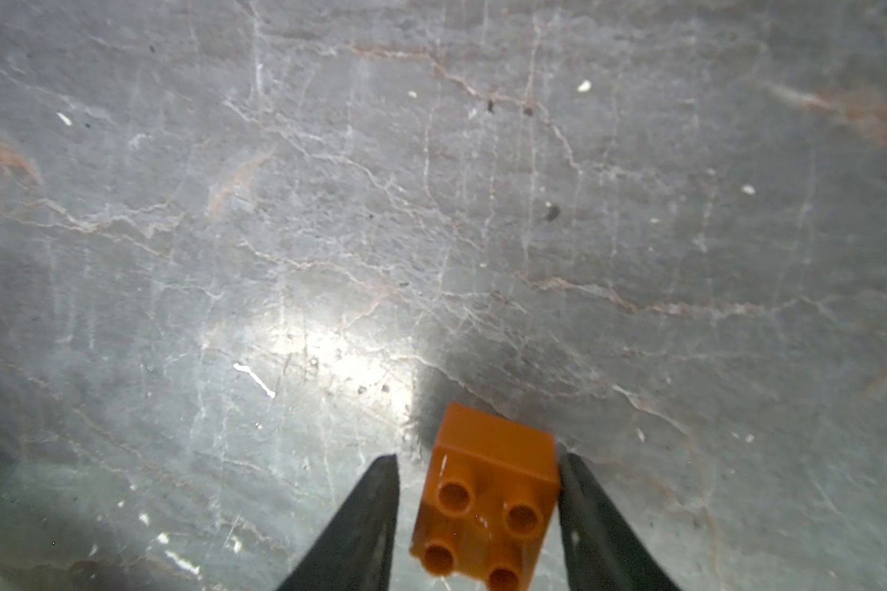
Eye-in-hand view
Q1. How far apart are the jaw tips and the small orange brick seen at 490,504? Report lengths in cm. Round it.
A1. 1 cm

